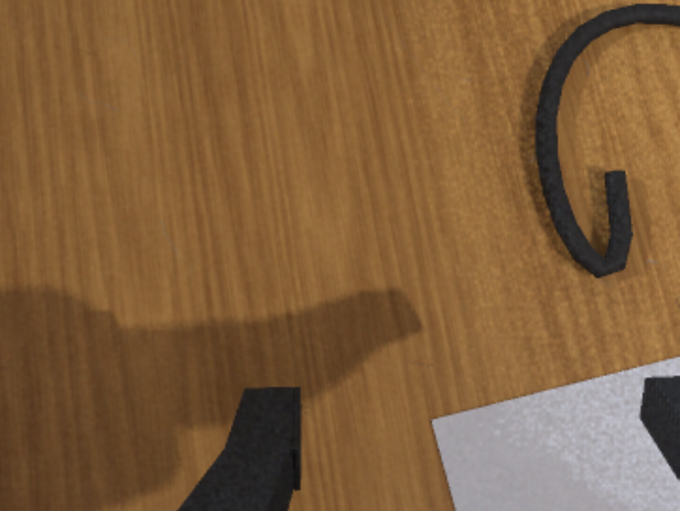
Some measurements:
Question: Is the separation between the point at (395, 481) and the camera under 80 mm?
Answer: No.

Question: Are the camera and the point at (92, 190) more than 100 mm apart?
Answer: Yes.

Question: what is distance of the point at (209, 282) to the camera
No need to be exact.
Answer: 202 mm.

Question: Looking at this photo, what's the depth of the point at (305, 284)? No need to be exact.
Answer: 206 mm.

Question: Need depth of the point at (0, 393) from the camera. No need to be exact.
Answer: 189 mm.

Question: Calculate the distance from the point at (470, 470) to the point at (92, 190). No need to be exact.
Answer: 116 mm.

